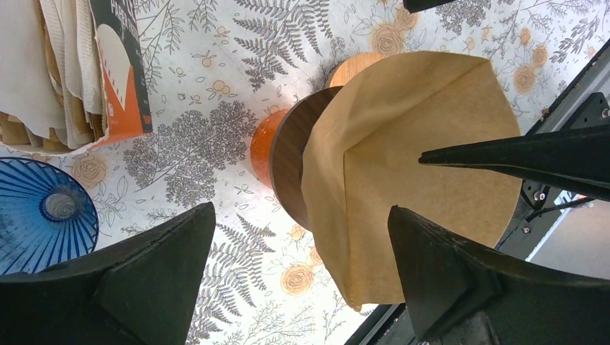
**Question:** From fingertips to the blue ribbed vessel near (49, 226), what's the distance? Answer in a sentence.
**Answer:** From the end effector fingertips to the blue ribbed vessel near (49, 226) it is 0.255 m.

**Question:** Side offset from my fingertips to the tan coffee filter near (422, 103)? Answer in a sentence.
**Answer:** The TCP must translate sideways to align with the tan coffee filter near (422, 103), by 0.060 m right.

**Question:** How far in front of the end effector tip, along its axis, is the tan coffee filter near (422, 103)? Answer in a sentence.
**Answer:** Counting only the direction the gripper points, the tan coffee filter near (422, 103) is ahead of the jaw tips by 0.046 m.

